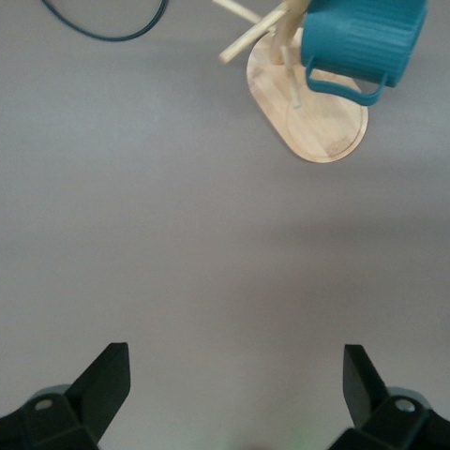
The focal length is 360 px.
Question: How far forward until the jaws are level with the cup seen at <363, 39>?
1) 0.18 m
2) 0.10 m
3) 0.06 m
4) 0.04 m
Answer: 1

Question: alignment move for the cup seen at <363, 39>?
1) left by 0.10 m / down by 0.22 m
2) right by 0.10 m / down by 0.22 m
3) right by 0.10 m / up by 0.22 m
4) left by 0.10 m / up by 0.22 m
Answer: 3

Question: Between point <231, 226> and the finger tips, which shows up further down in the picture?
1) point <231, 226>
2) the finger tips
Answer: 2

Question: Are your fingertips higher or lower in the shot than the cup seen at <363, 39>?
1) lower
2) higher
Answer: 1

